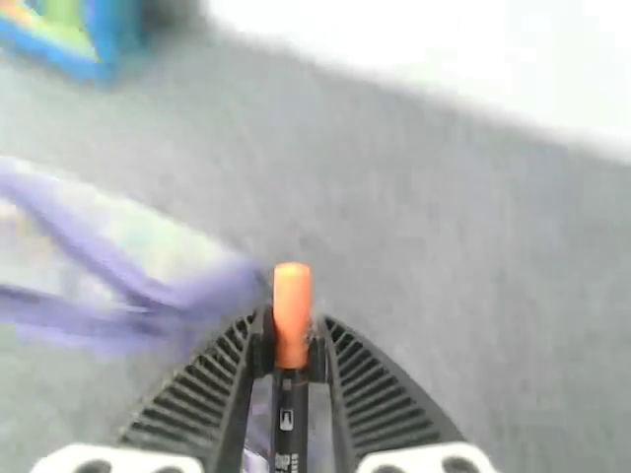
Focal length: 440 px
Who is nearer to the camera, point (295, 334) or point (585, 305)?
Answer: point (295, 334)
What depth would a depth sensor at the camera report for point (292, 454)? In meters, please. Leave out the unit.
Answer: 0.122
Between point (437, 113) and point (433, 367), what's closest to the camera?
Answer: point (433, 367)
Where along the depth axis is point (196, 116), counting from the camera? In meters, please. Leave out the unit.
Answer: 0.431
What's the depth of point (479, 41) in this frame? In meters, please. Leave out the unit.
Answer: 0.407
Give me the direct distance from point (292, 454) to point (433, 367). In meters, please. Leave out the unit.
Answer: 0.190
